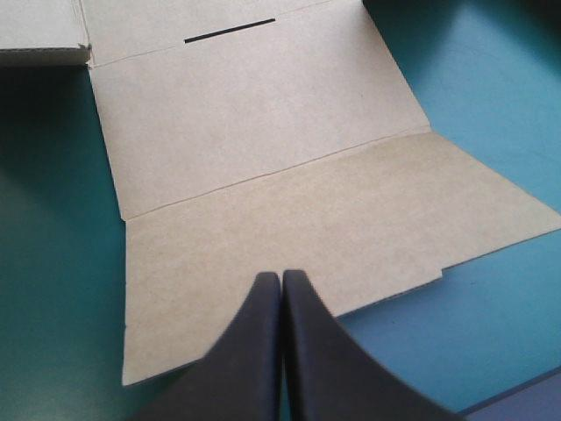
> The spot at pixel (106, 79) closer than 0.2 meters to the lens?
no
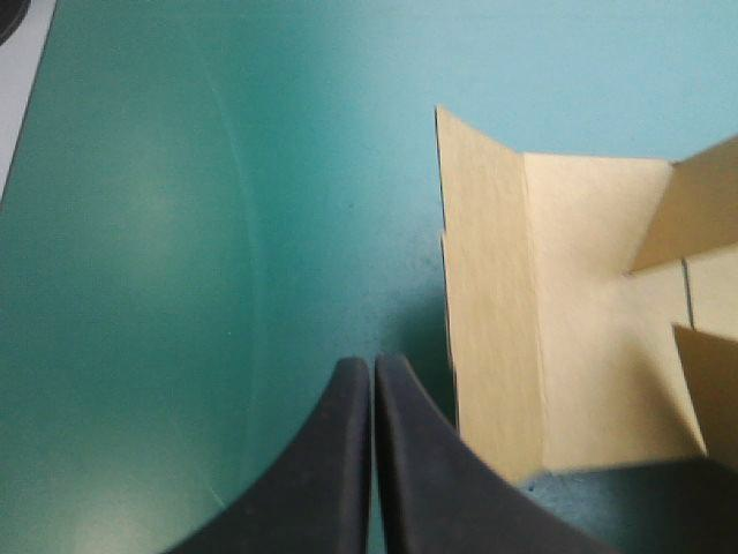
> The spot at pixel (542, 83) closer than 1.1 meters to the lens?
yes
